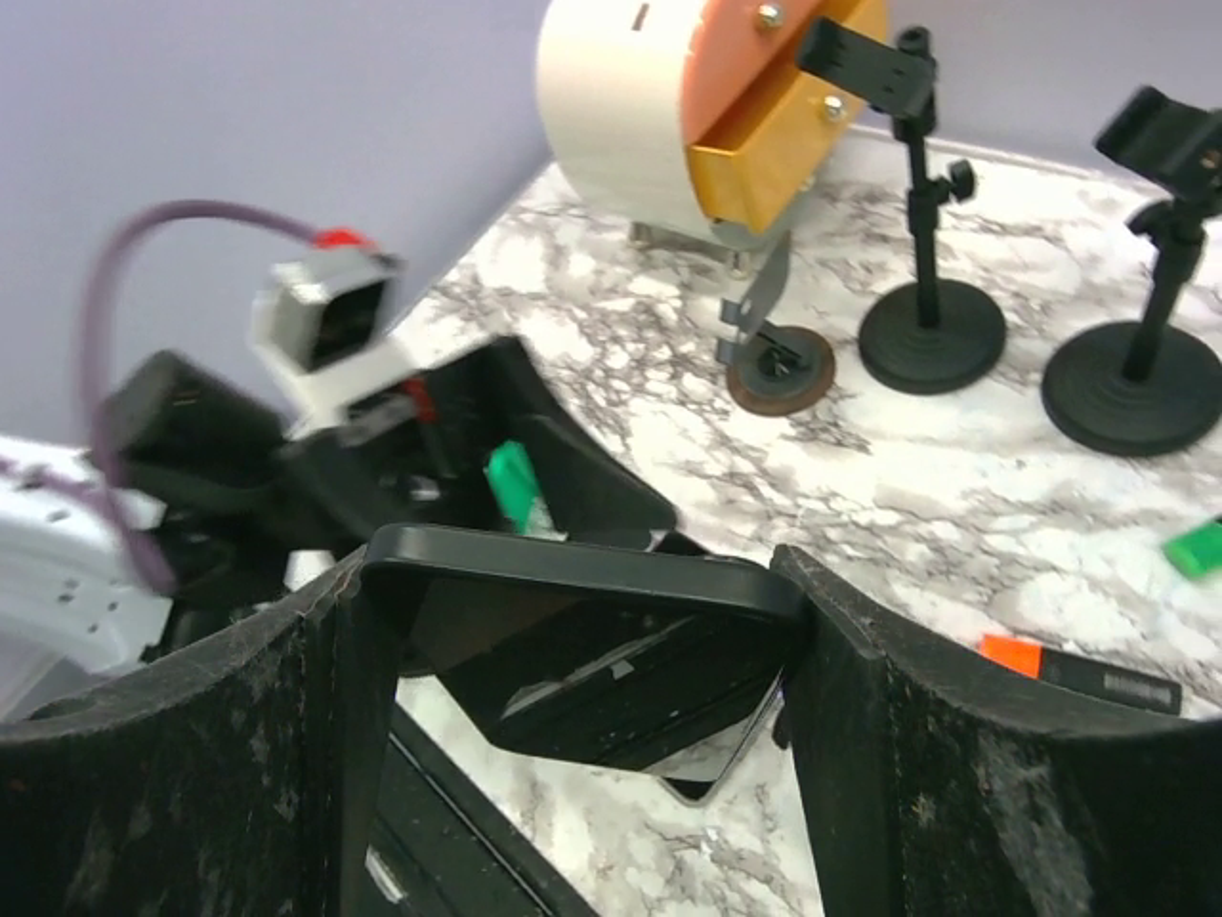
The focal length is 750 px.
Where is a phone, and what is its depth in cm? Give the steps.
Position in the image: (587, 654)
Edge pixels: (361, 584), (776, 696)
Size in the image = √((776 - 361)² + (696 - 584)²) = 430 px
True size ≈ 7.5 cm
Depth = focal length × true size / size in the image = 750 × 7.5 / 430 = 13.1 cm
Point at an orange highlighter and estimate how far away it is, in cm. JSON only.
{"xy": [1075, 673], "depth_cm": 44.2}
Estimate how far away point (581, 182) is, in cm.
69.7
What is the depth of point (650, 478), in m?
0.637
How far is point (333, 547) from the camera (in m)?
0.279
